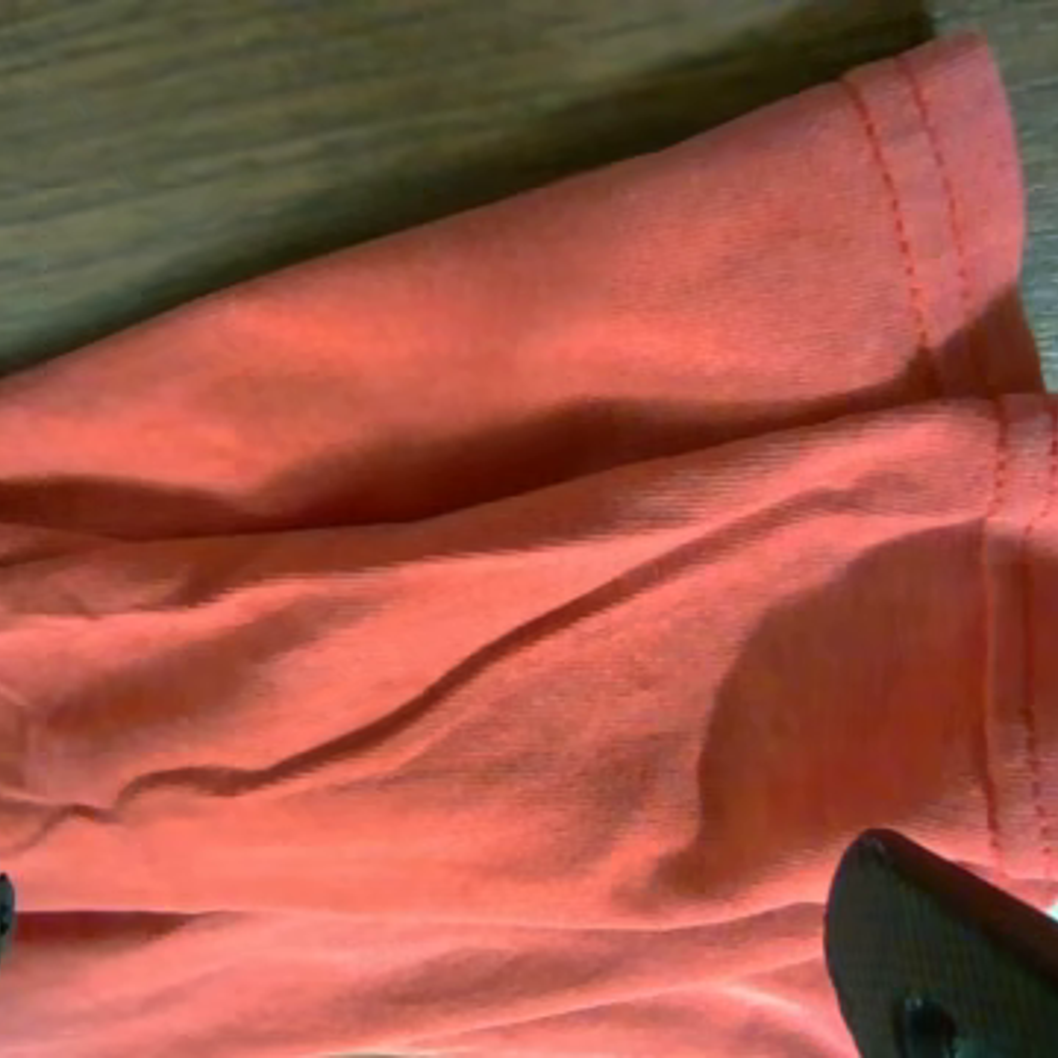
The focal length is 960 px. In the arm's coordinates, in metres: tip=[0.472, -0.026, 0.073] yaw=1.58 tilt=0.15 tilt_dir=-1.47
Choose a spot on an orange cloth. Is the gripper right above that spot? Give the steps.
Orange cloth: pixel (433, 606)
Where the gripper would land: (471, 602)
Offset right in the image ≈ -0.006 m
Offset up in the image ≈ -0.001 m
Image right, in the arm's axes = (cos(yaw), sin(yaw)) = (cos(1.58), sin(1.58)) = (-0.009, 1.000)
Image up, in the arm's axes = (-sin(yaw), cos(yaw)) = (-1.000, -0.009)
Move = offset right * image right + offset up * image up = -0.006 * (-0.009, 1.000) + (-0.001) * (-1.000, -0.009) = (0.001, -0.006) m
Target = tip + move = (0.472, -0.026) + (0.001, -0.006) = (0.473, -0.032) m
Length of the move = sqrt(0.001^2 + (-0.006)^2) = 0.006 m
Lined up (within 0.02 m)? 0.006 < 0.02, so yes
